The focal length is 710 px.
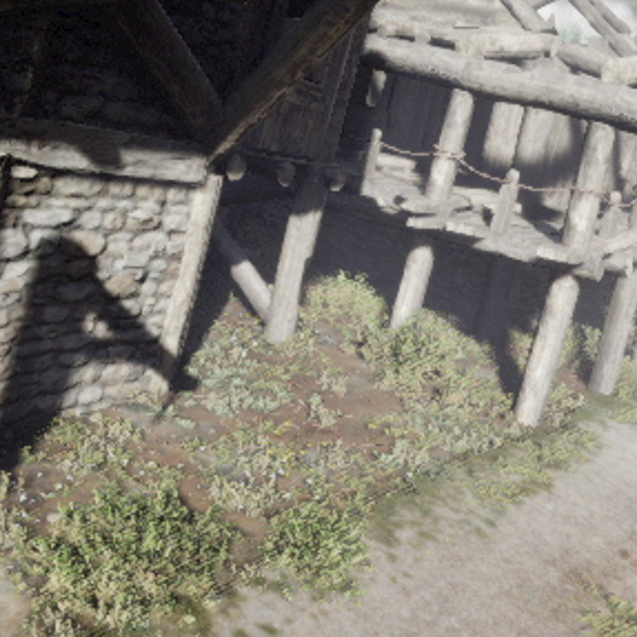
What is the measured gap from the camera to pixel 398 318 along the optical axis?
449 inches

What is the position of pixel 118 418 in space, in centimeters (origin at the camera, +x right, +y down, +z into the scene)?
(-194, 93, 786)

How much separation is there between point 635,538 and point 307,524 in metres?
3.68

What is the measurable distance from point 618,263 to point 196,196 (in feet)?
19.8

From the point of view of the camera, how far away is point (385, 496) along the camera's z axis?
25.4ft

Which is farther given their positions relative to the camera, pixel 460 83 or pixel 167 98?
pixel 460 83

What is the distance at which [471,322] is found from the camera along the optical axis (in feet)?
42.9

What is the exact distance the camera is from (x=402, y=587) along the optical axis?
639 centimetres

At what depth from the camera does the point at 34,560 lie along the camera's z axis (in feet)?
20.6

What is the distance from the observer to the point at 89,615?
581 cm

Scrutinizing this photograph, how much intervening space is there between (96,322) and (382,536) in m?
3.56

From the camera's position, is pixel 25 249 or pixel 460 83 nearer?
pixel 25 249

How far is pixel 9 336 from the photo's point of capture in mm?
7108

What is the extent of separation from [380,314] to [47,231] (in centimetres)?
700

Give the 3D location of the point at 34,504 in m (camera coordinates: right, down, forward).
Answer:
(-2.33, 1.50, 6.84)

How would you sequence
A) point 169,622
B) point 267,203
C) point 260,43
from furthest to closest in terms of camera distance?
1. point 267,203
2. point 260,43
3. point 169,622

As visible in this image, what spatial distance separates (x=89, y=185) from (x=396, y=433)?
4470mm

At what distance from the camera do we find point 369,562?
6661mm

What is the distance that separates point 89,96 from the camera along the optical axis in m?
6.62

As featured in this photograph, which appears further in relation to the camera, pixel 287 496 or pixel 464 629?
pixel 287 496

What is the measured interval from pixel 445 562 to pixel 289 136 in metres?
5.26

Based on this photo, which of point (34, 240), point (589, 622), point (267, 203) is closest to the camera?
point (589, 622)

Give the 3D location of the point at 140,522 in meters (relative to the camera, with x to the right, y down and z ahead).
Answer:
(-1.33, 1.54, 6.25)
